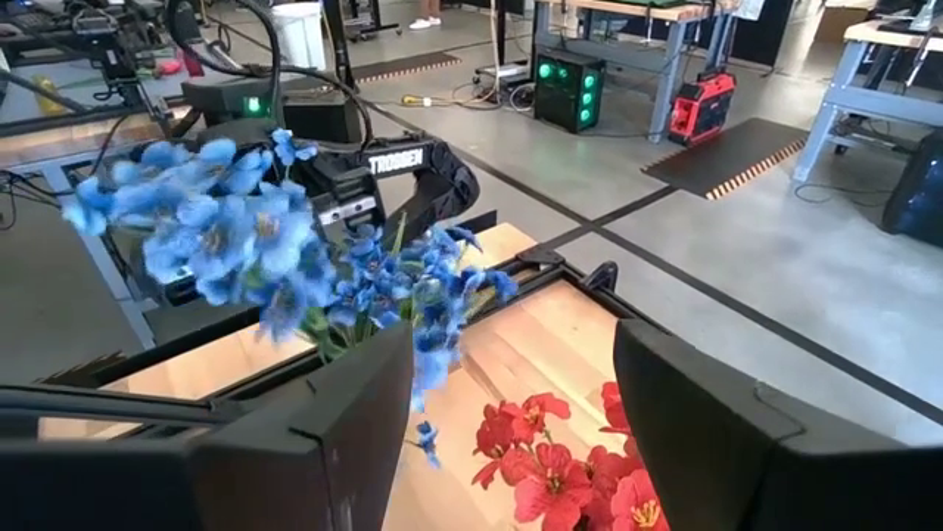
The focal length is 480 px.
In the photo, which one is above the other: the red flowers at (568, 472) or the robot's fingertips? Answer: the robot's fingertips
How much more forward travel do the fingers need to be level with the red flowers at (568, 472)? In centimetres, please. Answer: 5.4
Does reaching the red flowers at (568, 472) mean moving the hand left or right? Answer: right
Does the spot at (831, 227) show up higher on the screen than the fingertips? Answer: yes
